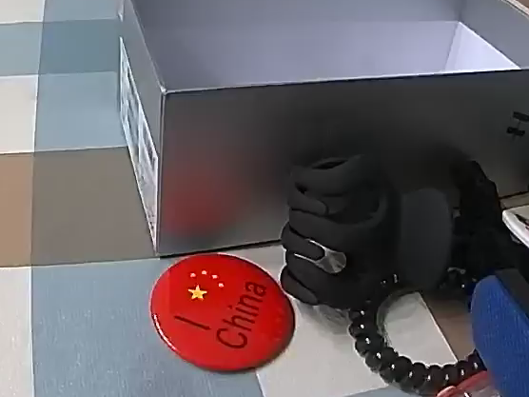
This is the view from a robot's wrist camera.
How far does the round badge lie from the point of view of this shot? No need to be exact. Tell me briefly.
7 inches, roughly.
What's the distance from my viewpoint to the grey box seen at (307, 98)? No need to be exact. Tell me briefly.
The camera is 7 inches from the grey box seen at (307, 98).
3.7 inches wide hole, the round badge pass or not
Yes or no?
yes
